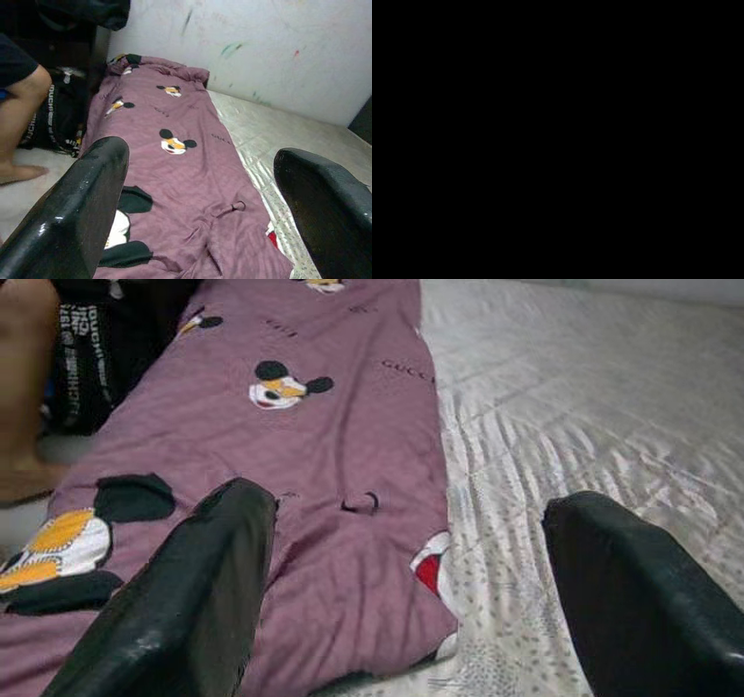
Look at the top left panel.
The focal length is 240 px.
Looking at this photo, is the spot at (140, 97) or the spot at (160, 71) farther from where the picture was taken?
spot at (160, 71)
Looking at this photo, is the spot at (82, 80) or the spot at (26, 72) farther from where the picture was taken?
spot at (82, 80)
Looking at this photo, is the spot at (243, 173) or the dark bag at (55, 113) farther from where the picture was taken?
dark bag at (55, 113)
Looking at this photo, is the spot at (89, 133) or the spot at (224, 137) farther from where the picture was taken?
spot at (89, 133)
